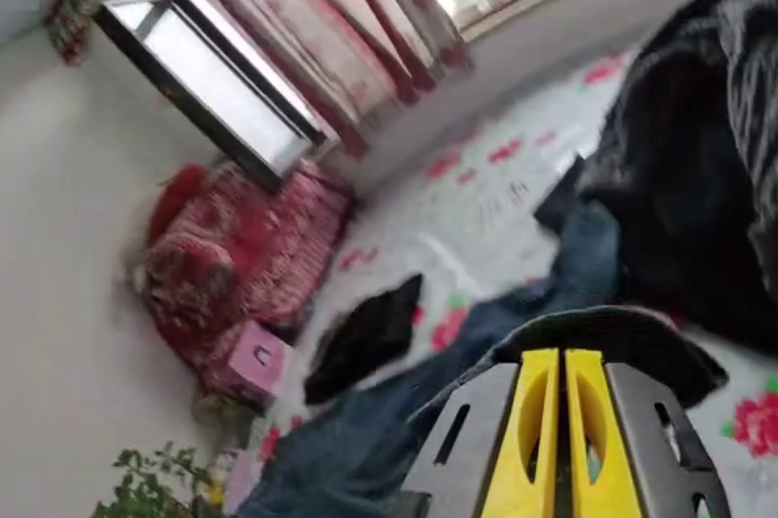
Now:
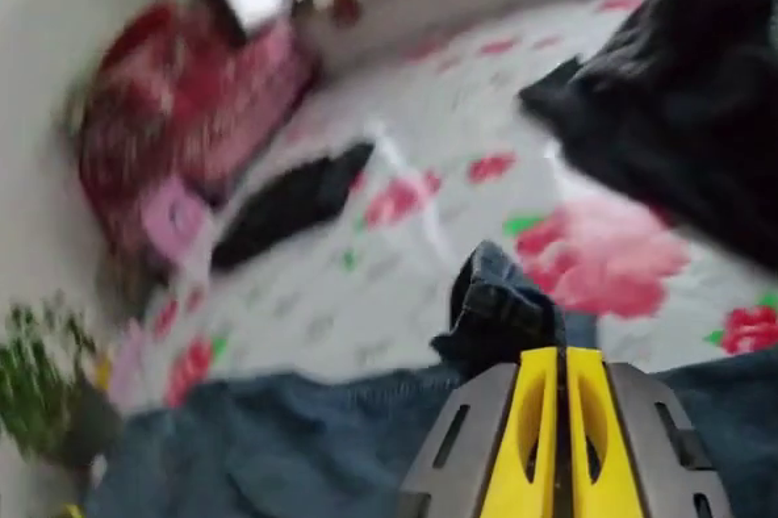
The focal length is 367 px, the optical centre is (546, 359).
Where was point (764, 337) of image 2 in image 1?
[769, 422]
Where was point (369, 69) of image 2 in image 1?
[398, 187]
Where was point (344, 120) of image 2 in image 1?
[390, 248]
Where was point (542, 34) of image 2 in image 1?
[540, 129]
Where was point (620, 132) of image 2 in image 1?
[628, 242]
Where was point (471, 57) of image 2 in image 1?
[483, 166]
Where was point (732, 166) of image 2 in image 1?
[724, 267]
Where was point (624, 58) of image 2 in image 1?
[613, 166]
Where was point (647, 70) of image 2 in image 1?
[634, 178]
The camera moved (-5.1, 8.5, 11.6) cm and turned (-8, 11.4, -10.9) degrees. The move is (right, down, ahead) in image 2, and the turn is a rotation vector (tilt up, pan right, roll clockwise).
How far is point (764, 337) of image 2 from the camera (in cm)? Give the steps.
In image 1: (769, 422)
Lens distortion: too large to triangulate
Depth by eye ≈ 35.4 cm
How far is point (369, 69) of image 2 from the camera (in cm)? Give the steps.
In image 1: (398, 187)
Lens distortion: too large to triangulate
Depth by eye ≈ 134.1 cm
